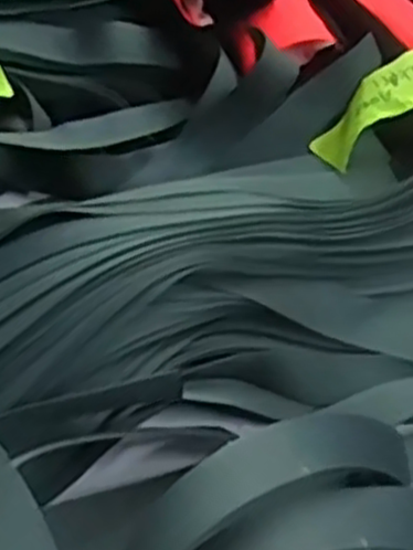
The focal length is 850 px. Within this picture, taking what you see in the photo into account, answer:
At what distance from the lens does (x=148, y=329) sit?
1.732 ft

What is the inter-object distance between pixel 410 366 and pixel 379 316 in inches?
1.52

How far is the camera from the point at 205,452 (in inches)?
21.50

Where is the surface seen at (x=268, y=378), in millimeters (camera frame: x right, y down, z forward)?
(41, 67, 552)

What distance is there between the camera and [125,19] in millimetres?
727

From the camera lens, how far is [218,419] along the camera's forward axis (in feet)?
1.801

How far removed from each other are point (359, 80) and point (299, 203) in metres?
0.131

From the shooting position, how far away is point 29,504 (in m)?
0.421

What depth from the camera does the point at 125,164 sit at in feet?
2.171

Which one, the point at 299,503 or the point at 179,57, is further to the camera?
the point at 179,57

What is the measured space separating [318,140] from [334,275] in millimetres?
166

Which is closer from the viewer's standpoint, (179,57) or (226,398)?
(226,398)

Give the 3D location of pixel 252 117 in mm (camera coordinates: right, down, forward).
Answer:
(37, -127, 678)

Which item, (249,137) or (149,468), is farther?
(249,137)

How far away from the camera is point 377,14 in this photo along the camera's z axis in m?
0.662

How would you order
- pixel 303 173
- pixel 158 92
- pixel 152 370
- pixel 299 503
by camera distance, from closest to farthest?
pixel 299 503 < pixel 152 370 < pixel 303 173 < pixel 158 92

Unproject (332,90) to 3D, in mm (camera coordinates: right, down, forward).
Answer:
(101, -147, 665)

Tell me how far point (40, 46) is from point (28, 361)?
311 mm

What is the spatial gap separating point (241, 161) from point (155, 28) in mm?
151

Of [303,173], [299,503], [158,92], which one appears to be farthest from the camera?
[158,92]

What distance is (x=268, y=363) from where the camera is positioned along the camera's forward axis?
551mm

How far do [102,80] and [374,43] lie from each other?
0.753 ft

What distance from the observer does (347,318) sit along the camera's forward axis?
555 mm
